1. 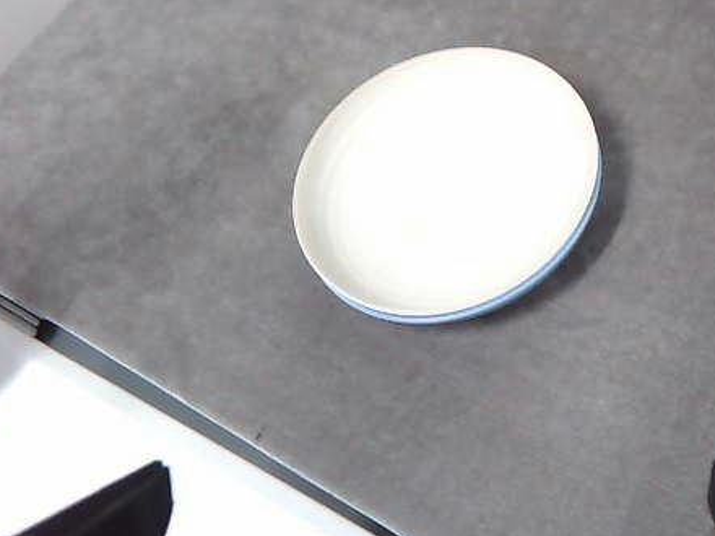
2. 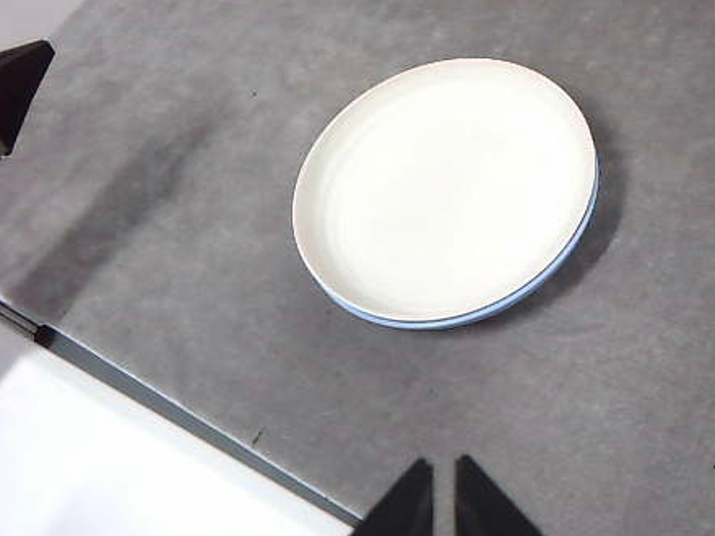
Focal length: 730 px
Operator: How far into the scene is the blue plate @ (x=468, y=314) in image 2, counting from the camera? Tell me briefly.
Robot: Somewhere near 0.429 meters.
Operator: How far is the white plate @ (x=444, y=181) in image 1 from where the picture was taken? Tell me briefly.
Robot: 0.498 meters.
